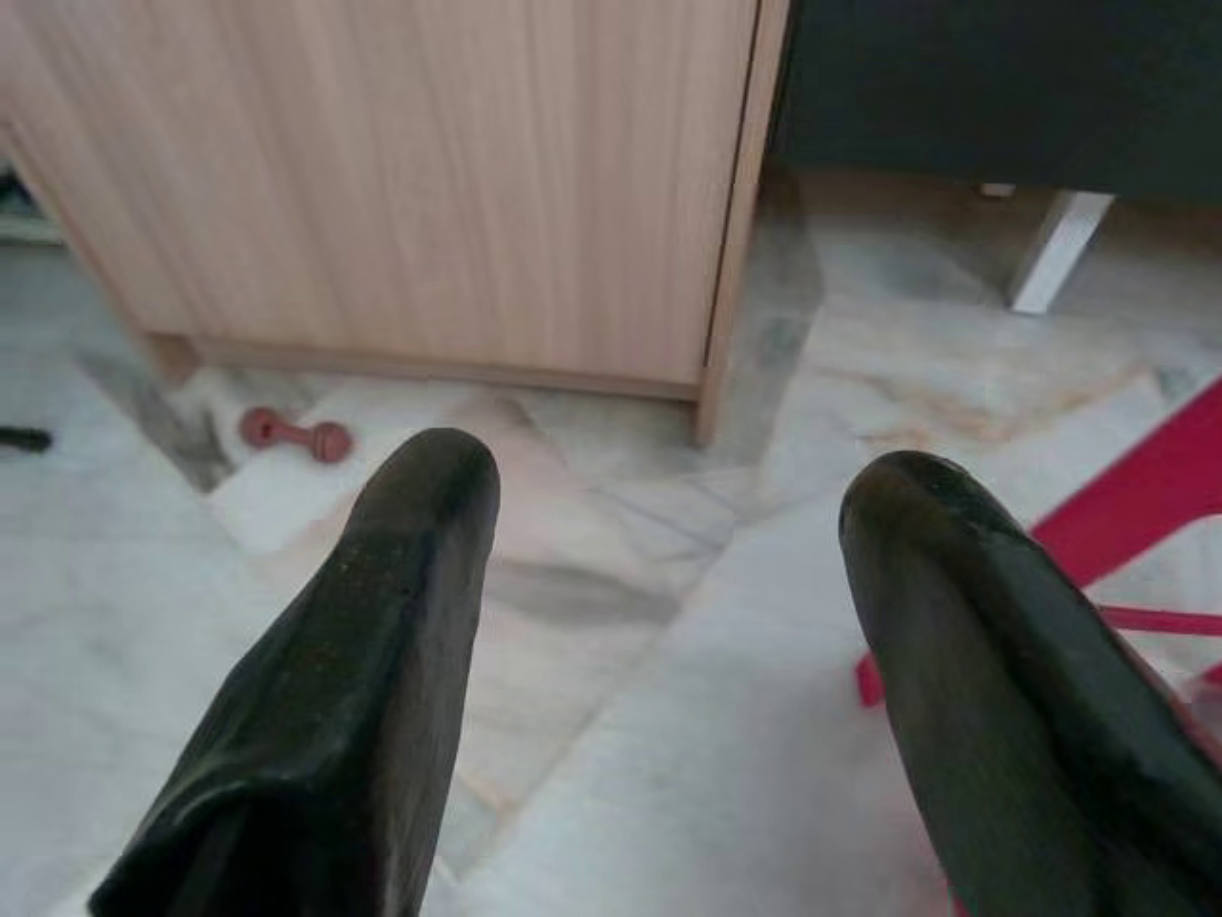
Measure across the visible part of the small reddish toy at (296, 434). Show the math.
Real size ≈ 11.8 cm
Edge pixels: (241, 423), (350, 446)
Size in the image = √((350 − 241)² + (446 − 423)²) = 111 px
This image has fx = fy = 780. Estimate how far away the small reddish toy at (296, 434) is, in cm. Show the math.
Distance = focal length × real size / size in the image = 780 × 11.8 / 111 = 82.9 cm
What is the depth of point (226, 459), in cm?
79.3
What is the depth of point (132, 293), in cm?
74.1
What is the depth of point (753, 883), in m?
0.564
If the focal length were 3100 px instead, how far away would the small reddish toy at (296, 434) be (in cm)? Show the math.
Distance = focal length × real size / size in the image = 3100 × 11.8 / 111 = 329.5 cm
